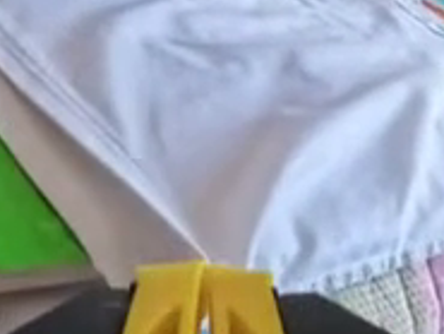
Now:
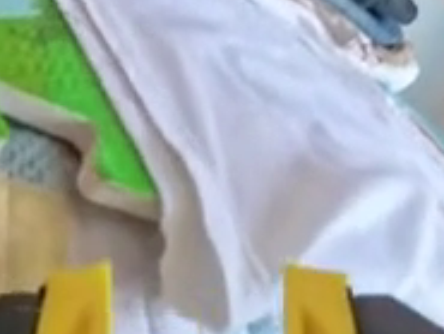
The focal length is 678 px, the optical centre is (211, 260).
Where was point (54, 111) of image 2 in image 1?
out of view
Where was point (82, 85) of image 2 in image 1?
out of view
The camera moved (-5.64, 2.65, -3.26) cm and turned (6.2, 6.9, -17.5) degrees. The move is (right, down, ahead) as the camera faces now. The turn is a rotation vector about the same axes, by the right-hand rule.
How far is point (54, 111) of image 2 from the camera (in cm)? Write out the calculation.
Match in image 1: out of view, so can't triangulate
Depth ~ 23.0 cm
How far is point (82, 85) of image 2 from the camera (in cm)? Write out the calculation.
Match in image 1: out of view, so can't triangulate
Depth ~ 25.8 cm
